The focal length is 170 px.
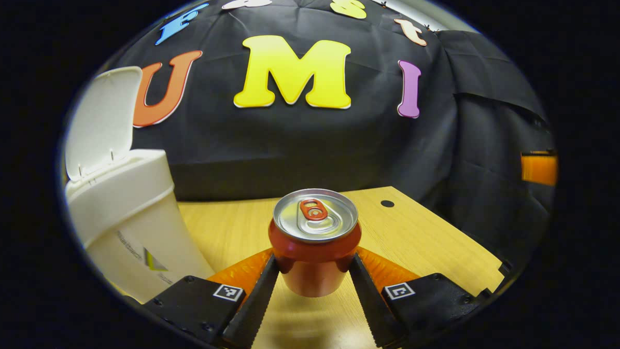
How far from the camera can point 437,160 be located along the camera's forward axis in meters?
0.636

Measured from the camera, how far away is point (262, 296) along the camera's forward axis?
0.073 metres

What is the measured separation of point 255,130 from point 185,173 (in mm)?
277

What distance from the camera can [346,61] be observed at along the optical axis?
42.2 centimetres

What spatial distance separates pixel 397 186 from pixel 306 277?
0.712 metres

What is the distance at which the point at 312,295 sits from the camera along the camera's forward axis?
12.0cm

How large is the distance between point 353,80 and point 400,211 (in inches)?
20.95

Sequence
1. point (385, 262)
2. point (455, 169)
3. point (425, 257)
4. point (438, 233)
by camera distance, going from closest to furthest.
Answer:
point (385, 262), point (425, 257), point (438, 233), point (455, 169)

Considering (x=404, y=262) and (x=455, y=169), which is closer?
(x=404, y=262)

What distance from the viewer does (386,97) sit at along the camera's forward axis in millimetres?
496

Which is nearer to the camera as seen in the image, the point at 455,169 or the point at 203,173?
the point at 203,173

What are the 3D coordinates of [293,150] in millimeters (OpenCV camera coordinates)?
(-50, -85, 500)

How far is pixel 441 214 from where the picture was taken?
27.64 inches

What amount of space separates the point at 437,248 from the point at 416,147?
0.495 meters

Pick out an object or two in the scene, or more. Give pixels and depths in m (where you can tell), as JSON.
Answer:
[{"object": "bin", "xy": [125, 218]}, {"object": "wooden table", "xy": [432, 233], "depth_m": 0.386}]

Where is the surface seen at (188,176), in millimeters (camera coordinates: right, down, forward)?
(-390, 1, 432)

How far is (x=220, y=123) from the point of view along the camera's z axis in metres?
0.405

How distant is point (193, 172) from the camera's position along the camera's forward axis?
1.415 feet
